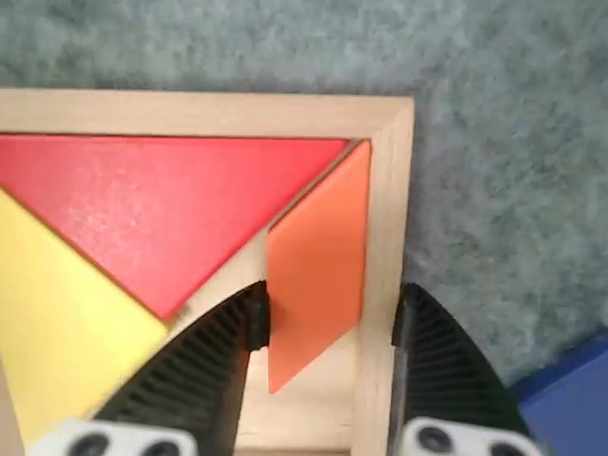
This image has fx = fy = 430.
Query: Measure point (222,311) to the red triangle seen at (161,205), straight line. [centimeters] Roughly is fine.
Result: Roughly 3 centimeters
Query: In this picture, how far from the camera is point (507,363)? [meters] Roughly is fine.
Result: Roughly 0.13 meters
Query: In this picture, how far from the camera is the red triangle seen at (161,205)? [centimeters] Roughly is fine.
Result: Roughly 11 centimeters
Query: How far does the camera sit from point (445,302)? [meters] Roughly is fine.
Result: Roughly 0.12 meters
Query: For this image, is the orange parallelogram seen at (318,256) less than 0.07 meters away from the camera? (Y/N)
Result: N
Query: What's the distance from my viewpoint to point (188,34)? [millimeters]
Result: Roughly 103 millimeters
